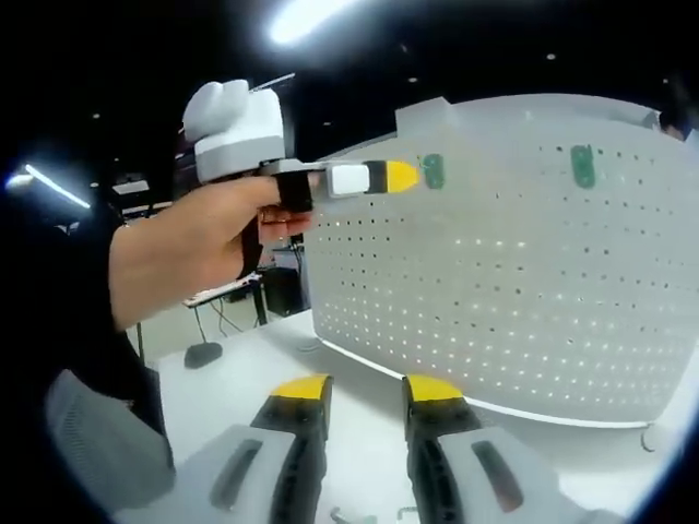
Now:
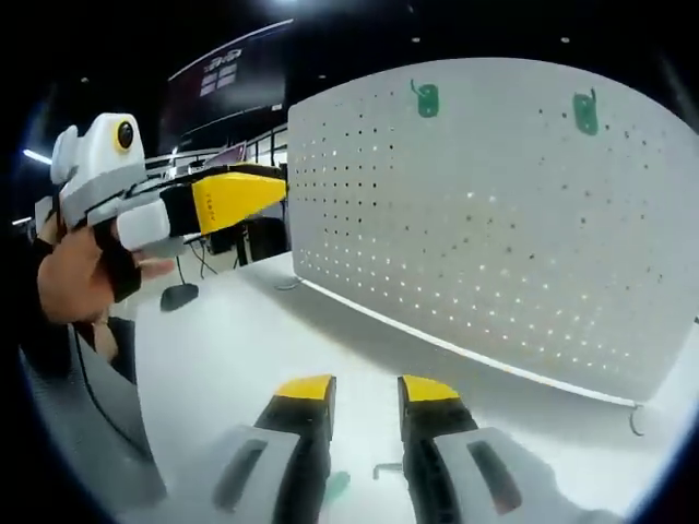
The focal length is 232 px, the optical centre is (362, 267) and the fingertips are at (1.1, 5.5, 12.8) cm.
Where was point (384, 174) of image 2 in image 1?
[396, 226]
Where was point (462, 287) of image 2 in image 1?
[474, 346]
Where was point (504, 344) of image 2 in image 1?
[516, 394]
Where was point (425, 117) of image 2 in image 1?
[432, 188]
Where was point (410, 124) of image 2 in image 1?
[418, 188]
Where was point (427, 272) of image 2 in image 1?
[440, 326]
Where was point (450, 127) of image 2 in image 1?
[455, 192]
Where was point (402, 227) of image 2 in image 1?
[415, 282]
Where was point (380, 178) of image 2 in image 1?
[392, 231]
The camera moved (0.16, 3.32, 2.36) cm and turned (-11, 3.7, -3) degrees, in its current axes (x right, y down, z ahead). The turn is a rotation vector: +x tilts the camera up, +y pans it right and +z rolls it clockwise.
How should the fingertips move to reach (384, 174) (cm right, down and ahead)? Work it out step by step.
Same point in image 1: (396, 226)
Lens distortion: too large to triangulate
Depth by eye ~ 28.1 cm
Right of the camera ~ 2.9 cm
Down from the camera ~ -12.1 cm
Offset = (right, down, depth) - fingertips = (2.9, -12.1, 28.1) - (1.1, 5.5, 12.8) = (1.8, -17.6, 15.3) cm
If I closed now, would that point be between the fingertips? no
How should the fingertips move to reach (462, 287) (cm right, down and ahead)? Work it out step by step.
Same point in image 1: (474, 346)
Lens distortion: too large to triangulate
Depth by eye ~ 25.7 cm
Right of the camera ~ 11.9 cm
Down from the camera ~ 2.4 cm
Offset = (right, down, depth) - fingertips = (11.9, 2.4, 25.7) - (1.1, 5.5, 12.8) = (10.8, -3.1, 12.9) cm
If I closed now, would that point be between the fingertips? no
